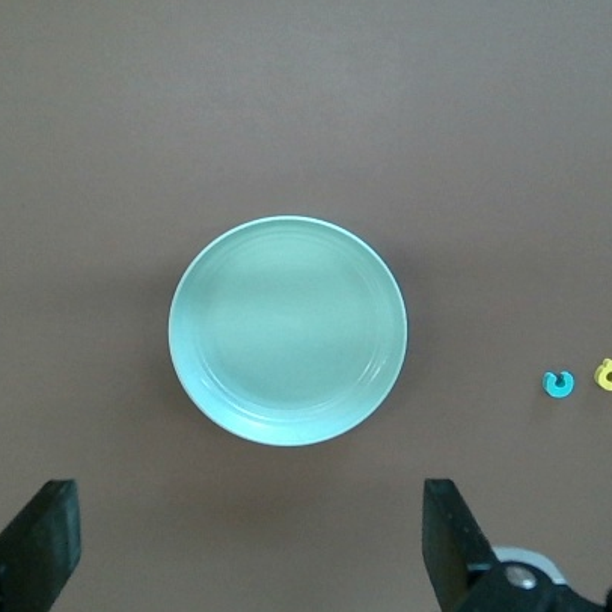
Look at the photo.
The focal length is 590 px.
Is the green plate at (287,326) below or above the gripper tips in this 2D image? above
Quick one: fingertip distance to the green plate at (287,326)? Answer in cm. 34.3
